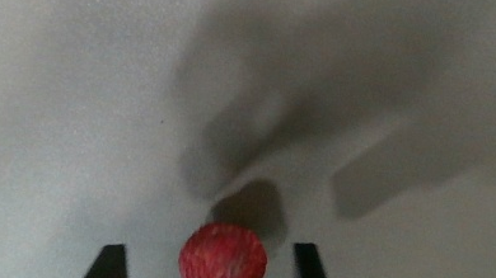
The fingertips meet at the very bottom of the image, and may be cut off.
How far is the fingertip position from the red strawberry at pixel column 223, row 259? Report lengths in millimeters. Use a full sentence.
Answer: The red strawberry at pixel column 223, row 259 lies roughly 12 millimeters from the fingertips.
